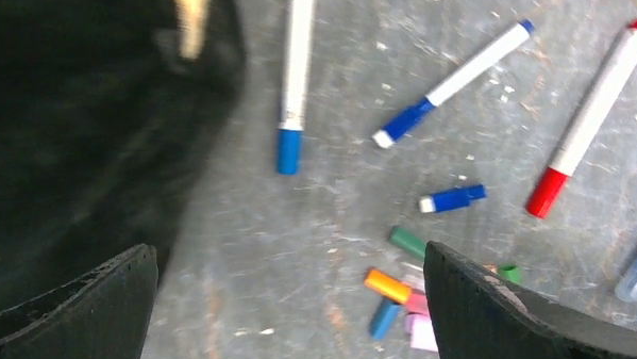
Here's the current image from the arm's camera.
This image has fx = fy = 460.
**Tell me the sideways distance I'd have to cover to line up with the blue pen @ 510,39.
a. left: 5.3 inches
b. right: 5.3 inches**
b. right: 5.3 inches

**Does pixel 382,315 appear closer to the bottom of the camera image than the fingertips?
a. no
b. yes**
b. yes

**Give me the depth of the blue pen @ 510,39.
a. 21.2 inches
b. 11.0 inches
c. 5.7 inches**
b. 11.0 inches

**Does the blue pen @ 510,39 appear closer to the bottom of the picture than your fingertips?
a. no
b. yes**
a. no

